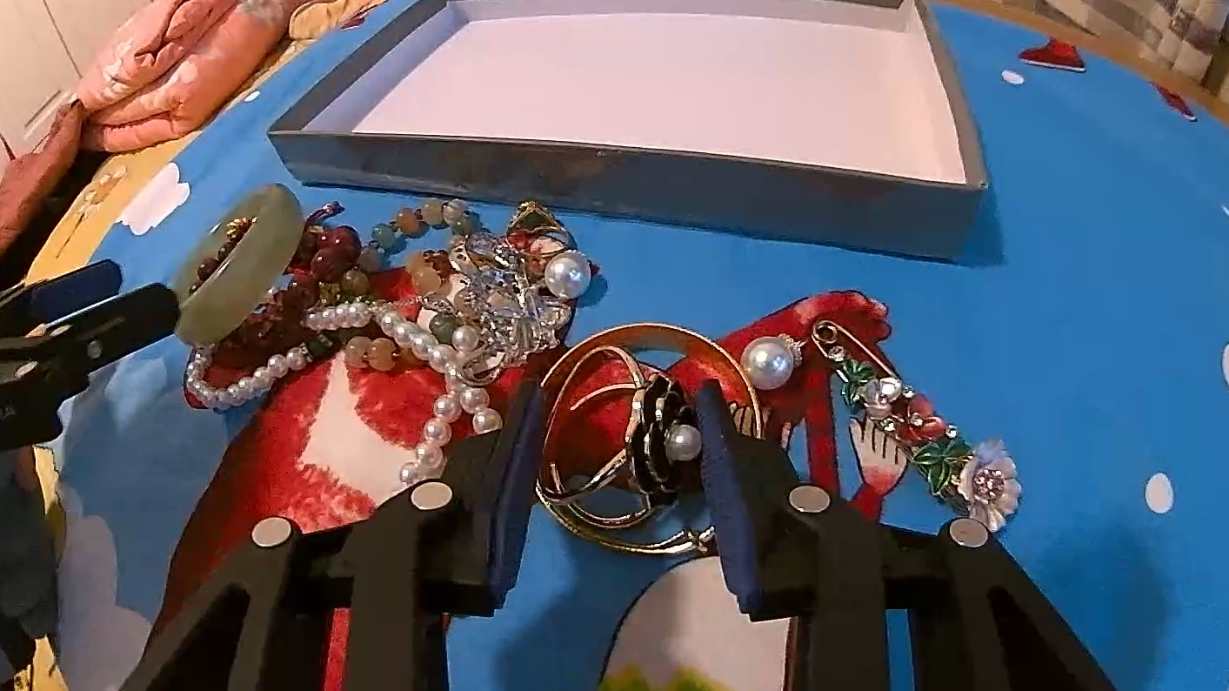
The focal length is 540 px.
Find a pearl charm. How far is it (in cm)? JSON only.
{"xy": [769, 359], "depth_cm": 12.9}
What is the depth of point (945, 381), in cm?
12.5
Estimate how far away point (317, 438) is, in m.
0.140
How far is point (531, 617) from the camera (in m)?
0.104
